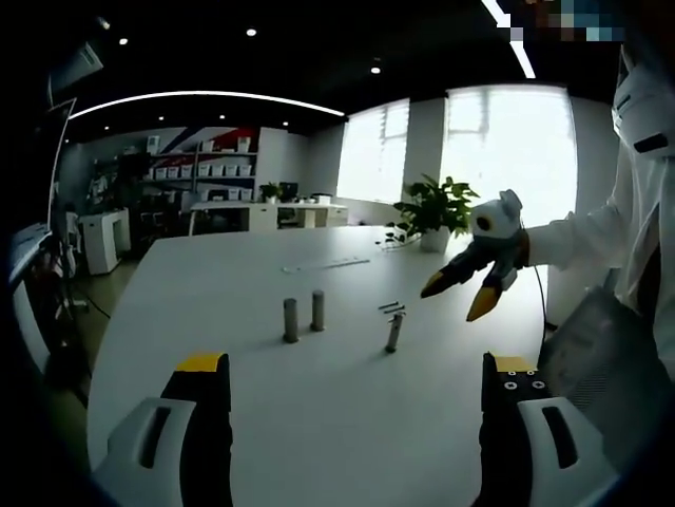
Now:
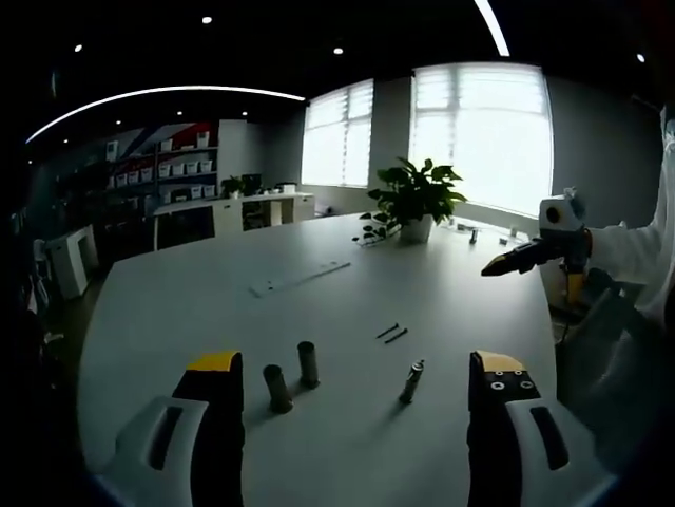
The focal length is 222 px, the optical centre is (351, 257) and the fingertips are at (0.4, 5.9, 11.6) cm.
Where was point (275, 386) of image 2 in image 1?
[291, 315]
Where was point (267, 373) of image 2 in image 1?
[286, 304]
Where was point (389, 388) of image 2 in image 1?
[379, 339]
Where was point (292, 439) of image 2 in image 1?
[293, 361]
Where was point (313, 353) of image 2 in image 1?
[323, 302]
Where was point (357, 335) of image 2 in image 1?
[362, 306]
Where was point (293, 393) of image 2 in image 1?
[302, 332]
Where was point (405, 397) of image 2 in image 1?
[390, 347]
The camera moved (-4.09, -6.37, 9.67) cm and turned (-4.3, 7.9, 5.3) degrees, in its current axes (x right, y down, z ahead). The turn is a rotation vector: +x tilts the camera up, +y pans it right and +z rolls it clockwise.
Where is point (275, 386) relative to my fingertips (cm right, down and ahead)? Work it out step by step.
In image 1: (291, 315)
Lens distortion: too large to triangulate
Depth by eye ≈ 18.8 cm
Right of the camera ≈ -7.7 cm
Down from the camera ≈ 13.0 cm
Offset = (right, down, depth) − fingertips = (-7.7, 13.0, 18.8) − (0.4, 5.9, 11.6) = (-8.1, 7.1, 7.2) cm
Would the fingertips close on that exact spot? no
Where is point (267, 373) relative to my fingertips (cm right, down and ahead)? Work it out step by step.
In image 1: (286, 304)
Lens distortion: too large to triangulate
Depth by eye ≈ 18.8 cm
Right of the camera ≈ -8.4 cm
Down from the camera ≈ 11.5 cm
Offset = (right, down, depth) − fingertips = (-8.4, 11.5, 18.8) − (0.4, 5.9, 11.6) = (-8.8, 5.6, 7.2) cm
Would the fingertips close on that exact spot? no
